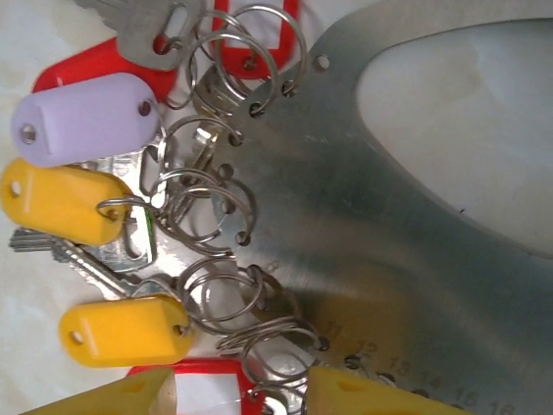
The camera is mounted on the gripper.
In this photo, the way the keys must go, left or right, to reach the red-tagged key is right.
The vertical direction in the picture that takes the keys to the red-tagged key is down.
